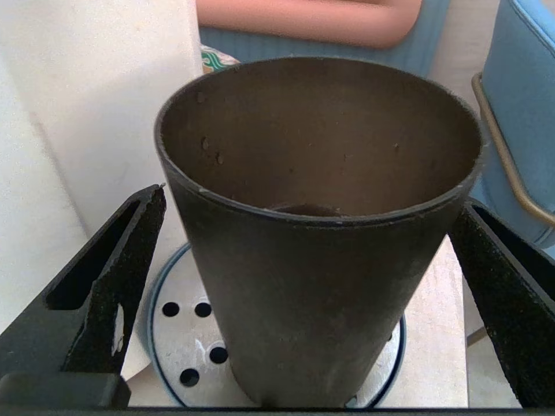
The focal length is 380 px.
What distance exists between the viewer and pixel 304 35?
0.891 metres

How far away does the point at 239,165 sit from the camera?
0.178 m

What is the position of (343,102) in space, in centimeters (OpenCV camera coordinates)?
(2.9, -4.7, 16.9)

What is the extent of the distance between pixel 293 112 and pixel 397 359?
0.149 meters

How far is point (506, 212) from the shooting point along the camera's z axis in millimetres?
668

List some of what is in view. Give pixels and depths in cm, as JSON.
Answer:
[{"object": "black cup", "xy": [317, 277], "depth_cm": 9.0}]

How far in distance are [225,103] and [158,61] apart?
34 millimetres

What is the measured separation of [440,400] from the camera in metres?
0.205

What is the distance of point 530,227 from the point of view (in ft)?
1.979

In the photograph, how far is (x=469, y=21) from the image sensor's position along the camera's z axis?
0.905m

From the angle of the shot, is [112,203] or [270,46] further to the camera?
[270,46]

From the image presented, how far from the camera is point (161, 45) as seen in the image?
0.133 m

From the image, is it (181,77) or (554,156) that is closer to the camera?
(181,77)

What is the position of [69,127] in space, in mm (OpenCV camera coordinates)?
(-66, -25, 117)

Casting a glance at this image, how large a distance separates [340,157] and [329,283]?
0.103 meters

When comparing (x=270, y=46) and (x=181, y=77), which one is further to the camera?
(x=270, y=46)

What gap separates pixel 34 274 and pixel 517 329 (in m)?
0.163

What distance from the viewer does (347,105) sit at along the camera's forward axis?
6.67 inches
